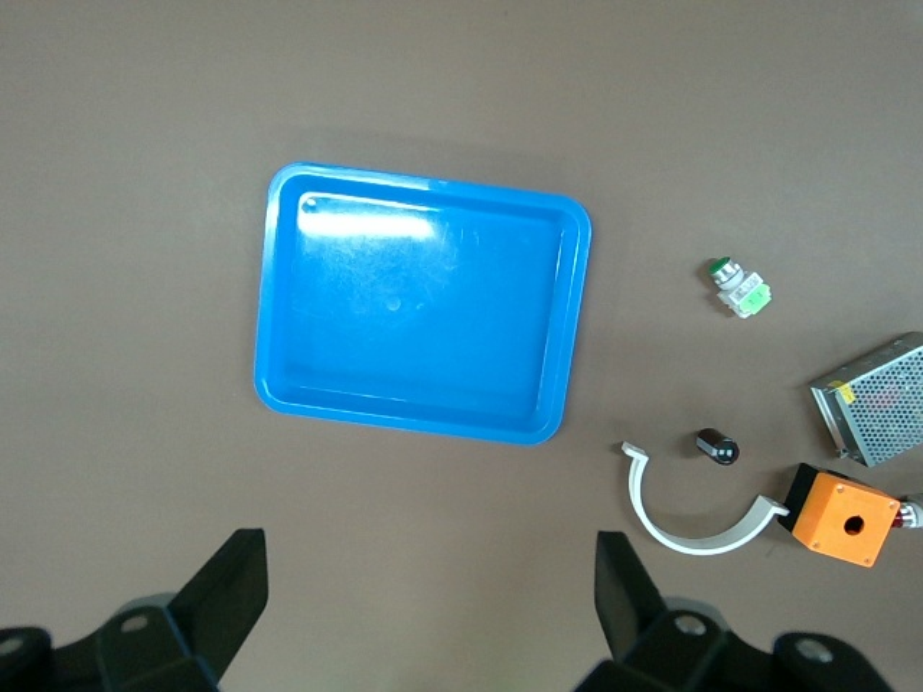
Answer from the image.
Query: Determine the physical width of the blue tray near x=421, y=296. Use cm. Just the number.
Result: 33.3
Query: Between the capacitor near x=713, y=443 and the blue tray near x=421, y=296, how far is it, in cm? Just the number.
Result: 35.0
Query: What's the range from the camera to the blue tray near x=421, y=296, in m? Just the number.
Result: 0.608
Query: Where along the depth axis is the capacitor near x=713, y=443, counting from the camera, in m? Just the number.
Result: 0.594
